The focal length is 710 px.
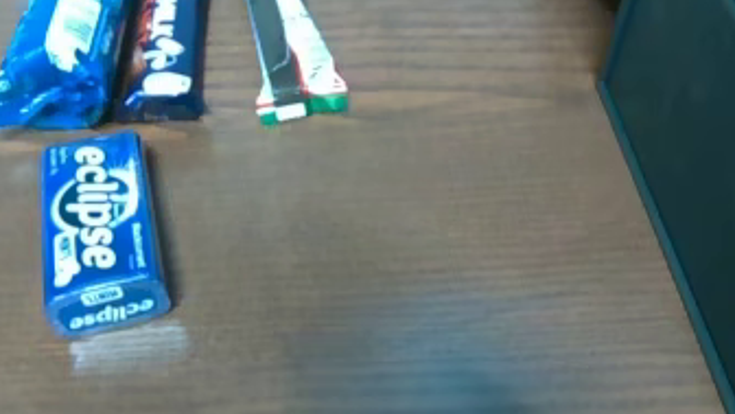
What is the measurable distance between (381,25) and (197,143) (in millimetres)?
115

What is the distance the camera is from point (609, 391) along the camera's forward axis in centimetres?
22.8

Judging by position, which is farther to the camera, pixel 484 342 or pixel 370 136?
pixel 370 136

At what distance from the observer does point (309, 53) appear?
1.033 feet

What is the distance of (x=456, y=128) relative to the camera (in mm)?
309

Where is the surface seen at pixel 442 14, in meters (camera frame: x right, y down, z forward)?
(0.036, -0.095, 0.364)

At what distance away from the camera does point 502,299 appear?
9.89 inches

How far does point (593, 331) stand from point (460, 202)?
0.232ft

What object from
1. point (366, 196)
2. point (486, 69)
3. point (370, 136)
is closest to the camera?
point (366, 196)

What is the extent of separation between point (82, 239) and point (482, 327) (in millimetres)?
140

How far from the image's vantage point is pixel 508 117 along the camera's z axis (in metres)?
0.314

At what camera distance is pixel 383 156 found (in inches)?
11.72

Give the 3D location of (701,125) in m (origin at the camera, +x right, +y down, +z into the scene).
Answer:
(0.109, -0.026, 0.245)

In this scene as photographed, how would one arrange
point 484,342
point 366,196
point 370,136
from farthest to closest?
1. point 370,136
2. point 366,196
3. point 484,342

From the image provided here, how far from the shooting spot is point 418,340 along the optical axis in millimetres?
239

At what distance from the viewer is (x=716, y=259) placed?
0.235 metres

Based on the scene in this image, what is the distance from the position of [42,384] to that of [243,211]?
0.319ft

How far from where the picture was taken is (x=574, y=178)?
0.290m

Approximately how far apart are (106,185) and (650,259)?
199 millimetres

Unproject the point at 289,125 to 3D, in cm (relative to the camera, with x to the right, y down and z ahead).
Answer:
(-3.4, -3.5, 31.0)

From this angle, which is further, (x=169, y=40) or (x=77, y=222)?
(x=169, y=40)

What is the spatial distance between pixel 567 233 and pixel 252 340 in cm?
12.3

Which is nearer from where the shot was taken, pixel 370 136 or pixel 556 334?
pixel 556 334
